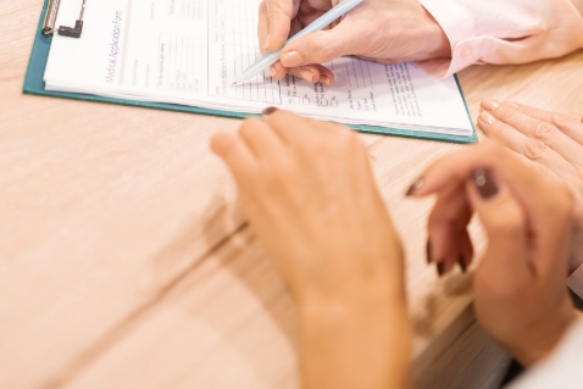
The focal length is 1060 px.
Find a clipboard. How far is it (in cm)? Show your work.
Position in the image: (44, 51)
Edge pixels: (37, 29), (476, 139)
Size in pixels = √((476 − 37)² + (139 − 29)²) = 453 px
Real size ≈ 27.3 cm
Distance from the camera = focal length × real size / size in pixels = 1060 × 27.3 / 453 = 63.9 cm
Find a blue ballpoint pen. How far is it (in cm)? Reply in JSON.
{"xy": [332, 15], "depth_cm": 66.2}
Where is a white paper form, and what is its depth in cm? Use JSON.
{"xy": [214, 40], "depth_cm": 68.2}
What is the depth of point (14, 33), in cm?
66.1
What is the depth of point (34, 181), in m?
0.584
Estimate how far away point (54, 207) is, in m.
0.575
